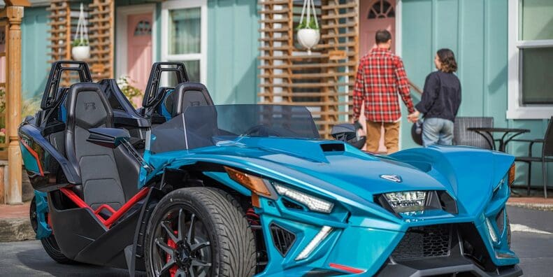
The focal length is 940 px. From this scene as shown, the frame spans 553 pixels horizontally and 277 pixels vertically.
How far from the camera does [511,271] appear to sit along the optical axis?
4.97 meters

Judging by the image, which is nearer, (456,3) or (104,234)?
(104,234)

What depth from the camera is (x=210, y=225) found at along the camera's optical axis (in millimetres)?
4652

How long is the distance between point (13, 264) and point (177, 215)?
266 centimetres

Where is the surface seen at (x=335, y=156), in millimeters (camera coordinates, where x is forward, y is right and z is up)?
(5168, 327, -98)

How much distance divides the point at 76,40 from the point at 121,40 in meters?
0.89

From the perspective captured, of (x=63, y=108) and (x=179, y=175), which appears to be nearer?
(x=179, y=175)

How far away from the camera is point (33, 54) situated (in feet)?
62.6

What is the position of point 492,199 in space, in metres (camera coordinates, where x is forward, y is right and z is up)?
(5.04, 1.16, -0.32)

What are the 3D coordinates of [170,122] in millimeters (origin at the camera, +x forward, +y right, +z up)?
(5578, -631, 98)

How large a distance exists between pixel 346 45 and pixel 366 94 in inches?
80.6

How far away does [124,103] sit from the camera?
737cm

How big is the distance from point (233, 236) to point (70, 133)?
2.77m

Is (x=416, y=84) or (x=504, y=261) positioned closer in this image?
(x=504, y=261)

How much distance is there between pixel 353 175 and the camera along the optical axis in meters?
4.73

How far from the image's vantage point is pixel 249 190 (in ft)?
15.3

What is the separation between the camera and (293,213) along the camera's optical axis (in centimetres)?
447

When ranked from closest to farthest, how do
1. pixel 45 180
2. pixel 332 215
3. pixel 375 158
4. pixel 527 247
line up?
1. pixel 332 215
2. pixel 375 158
3. pixel 45 180
4. pixel 527 247

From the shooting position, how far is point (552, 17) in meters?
12.6

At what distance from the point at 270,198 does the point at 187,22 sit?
12.1 metres

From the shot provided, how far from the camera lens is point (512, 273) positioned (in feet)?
16.3

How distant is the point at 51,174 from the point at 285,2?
850 cm

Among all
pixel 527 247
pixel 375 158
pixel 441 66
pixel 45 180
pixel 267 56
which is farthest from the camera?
pixel 267 56
